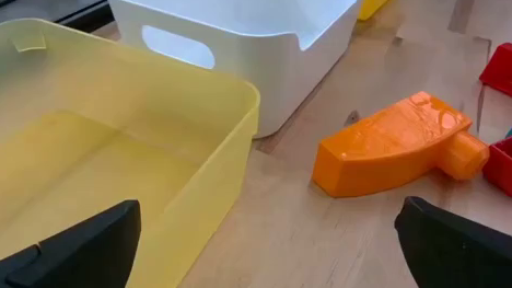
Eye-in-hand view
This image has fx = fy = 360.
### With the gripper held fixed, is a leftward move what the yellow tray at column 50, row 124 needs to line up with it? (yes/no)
no

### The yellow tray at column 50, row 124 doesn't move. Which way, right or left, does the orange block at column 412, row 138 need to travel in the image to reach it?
left

